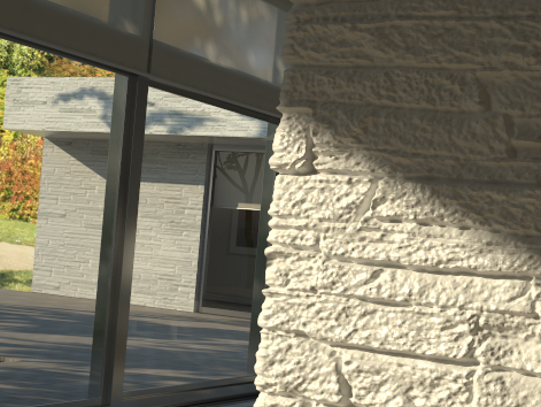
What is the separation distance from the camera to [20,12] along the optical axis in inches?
211

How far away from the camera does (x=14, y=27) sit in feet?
17.5

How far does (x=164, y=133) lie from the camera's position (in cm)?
664

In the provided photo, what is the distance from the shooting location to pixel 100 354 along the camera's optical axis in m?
6.08

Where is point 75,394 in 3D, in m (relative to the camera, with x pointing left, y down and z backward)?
(1.11, 1.10, -5.91)

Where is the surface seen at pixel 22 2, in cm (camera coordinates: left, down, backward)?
(124, -100, -537)

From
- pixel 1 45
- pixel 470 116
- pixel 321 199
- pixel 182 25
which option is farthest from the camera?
pixel 182 25

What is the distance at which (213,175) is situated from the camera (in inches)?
280

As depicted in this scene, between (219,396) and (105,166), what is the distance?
2067 mm

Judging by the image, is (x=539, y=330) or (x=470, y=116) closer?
(x=539, y=330)

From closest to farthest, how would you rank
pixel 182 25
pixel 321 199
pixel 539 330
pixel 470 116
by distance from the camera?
pixel 539 330, pixel 470 116, pixel 321 199, pixel 182 25

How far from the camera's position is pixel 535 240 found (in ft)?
3.26

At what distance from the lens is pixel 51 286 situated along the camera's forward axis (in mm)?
5713

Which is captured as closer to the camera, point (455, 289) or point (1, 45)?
point (455, 289)

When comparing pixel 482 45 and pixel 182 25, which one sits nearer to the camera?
pixel 482 45

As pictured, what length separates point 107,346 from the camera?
6117 mm

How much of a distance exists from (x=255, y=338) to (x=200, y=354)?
2.29 ft

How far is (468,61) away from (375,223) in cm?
20

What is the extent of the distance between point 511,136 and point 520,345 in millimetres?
212

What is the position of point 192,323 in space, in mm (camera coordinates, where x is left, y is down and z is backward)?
(529, 821, -6991)

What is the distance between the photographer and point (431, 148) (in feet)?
3.48

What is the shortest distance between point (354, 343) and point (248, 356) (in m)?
6.61

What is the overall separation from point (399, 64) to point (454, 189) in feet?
0.50
